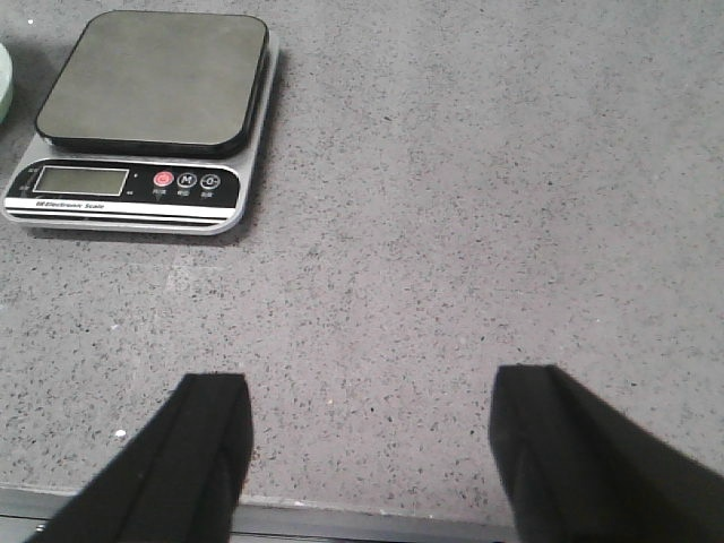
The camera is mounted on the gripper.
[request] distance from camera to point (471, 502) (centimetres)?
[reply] Around 26.8 cm.
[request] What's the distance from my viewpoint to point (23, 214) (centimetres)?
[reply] The camera is 33.8 cm from point (23, 214).
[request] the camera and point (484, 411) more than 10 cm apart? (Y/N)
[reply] Y
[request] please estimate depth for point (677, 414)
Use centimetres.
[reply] Approximately 29.4 cm.
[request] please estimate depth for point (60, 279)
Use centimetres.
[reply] Maybe 33.7 cm.
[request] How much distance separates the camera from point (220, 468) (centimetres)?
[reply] Its depth is about 8.4 cm.
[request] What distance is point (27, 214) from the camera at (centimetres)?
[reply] Roughly 33.8 cm from the viewpoint.
